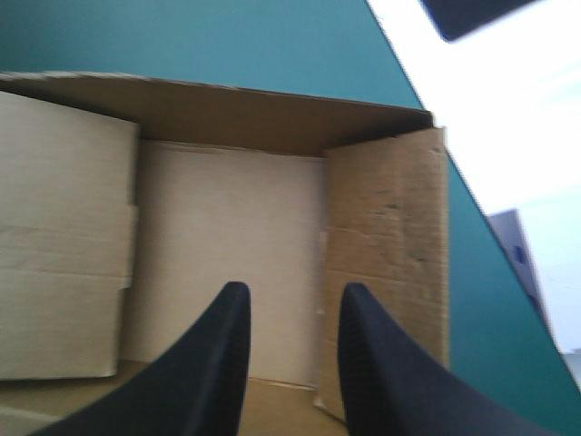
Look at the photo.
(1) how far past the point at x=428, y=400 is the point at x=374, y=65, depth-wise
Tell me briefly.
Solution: The point at x=374, y=65 is 29.4 cm farther back.
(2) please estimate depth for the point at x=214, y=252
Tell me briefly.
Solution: I'd estimate 33.7 cm.
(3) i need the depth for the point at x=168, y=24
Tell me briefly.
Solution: Maybe 37.8 cm.
